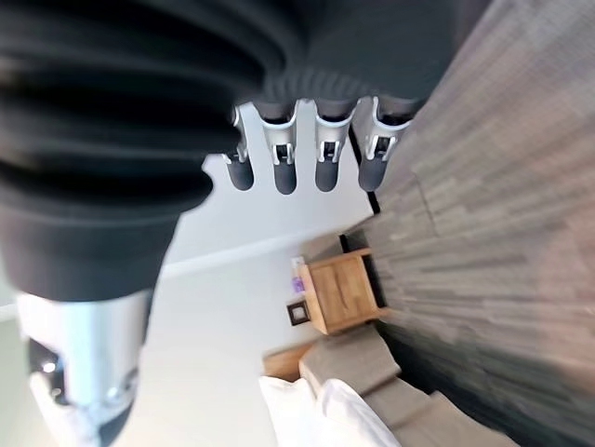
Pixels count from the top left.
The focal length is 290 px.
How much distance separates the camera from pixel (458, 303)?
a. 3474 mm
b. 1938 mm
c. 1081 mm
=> c. 1081 mm
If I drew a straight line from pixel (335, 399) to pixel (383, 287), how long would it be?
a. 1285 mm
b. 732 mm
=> b. 732 mm
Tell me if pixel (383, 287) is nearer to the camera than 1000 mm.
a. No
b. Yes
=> a. No
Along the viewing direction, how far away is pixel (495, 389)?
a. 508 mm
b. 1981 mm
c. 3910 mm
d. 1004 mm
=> d. 1004 mm
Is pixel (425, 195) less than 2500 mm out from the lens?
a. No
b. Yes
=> b. Yes
